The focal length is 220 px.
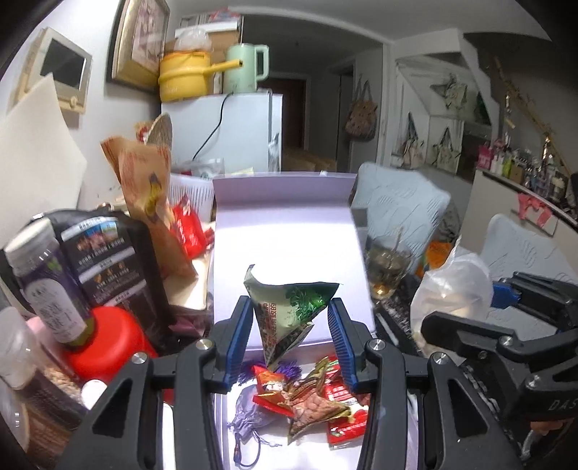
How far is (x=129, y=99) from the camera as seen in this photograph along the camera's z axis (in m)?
0.488

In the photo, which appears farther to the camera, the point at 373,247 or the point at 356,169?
the point at 356,169

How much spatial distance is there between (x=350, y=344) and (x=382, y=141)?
6.528 feet

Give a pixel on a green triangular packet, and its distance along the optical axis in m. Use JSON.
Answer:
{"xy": [289, 310], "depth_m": 0.108}

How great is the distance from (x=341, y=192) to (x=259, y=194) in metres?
0.131

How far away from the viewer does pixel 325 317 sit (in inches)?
11.24

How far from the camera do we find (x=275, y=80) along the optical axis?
9.509 ft

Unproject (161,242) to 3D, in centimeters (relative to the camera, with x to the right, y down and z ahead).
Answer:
(-16.9, -0.4, 26.3)

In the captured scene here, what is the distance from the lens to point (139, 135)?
496 mm

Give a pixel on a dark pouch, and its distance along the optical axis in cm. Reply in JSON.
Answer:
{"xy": [108, 260], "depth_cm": 20.2}

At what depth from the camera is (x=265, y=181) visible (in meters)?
0.318

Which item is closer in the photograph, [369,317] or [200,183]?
[369,317]

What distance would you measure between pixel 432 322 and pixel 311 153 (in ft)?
4.656

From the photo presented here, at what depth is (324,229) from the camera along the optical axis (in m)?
0.340

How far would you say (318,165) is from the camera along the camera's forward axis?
3.352 ft

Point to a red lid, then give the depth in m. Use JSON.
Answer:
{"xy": [108, 340], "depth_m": 0.144}

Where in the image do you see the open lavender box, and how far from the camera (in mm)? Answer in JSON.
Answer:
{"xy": [285, 231], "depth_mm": 332}

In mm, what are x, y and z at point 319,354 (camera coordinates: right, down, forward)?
(45, 154, 282)

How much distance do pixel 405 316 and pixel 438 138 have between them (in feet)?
7.551

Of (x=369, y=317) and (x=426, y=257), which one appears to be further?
(x=426, y=257)

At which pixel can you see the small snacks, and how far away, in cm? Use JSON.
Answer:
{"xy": [310, 394], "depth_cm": 20.7}

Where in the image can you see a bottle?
(47,285)

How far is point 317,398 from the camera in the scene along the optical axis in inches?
7.81
